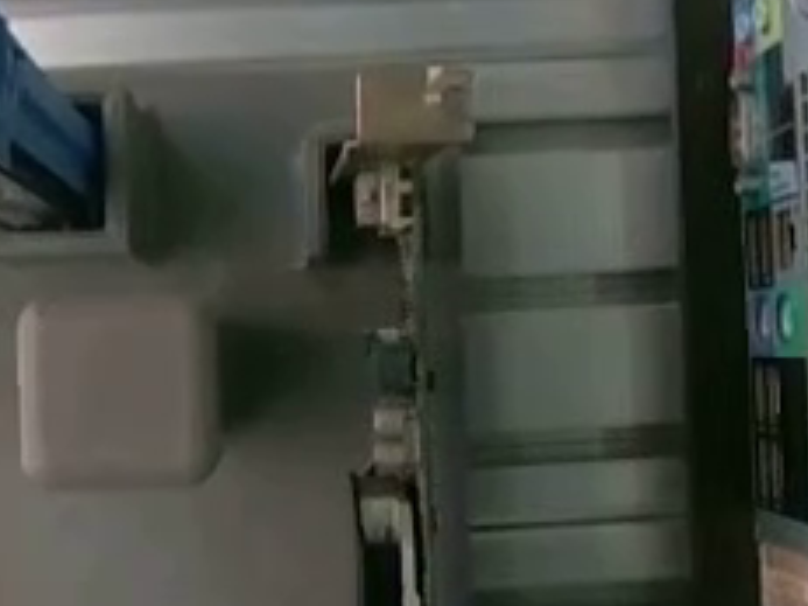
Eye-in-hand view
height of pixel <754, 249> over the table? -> About 1.0 inches.
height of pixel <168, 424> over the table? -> About 5.7 inches.
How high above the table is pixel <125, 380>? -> About 5.7 inches.
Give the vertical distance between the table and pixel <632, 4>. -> About 0.0 inches.
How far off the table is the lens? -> About 13.8 inches.
